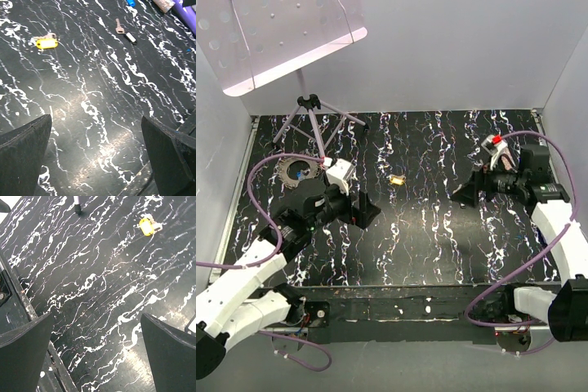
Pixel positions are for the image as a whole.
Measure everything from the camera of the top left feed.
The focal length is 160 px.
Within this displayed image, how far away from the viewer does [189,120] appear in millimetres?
439

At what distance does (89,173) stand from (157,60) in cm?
35.6

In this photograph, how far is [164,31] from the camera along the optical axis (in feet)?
1.670

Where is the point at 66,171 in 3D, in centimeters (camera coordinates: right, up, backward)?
(-6.2, -14.4, -31.3)

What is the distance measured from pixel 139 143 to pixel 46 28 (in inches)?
14.05

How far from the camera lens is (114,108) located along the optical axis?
381mm

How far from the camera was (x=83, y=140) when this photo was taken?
33.9cm

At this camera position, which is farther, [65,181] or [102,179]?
[102,179]

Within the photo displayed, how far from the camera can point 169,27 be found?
1.713 ft

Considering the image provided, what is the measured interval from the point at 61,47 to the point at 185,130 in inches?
15.18

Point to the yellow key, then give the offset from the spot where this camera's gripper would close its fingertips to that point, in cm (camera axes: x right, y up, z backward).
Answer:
(45, 42), offset (-12.3, 15.0, -22.6)

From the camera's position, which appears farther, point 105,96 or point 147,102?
point 147,102

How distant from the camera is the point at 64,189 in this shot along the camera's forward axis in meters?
0.302

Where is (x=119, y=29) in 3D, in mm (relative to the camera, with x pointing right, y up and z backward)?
(61, 195, -455)

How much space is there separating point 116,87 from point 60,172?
0.748ft

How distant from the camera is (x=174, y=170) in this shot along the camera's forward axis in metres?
0.086

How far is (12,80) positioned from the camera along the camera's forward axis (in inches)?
13.09
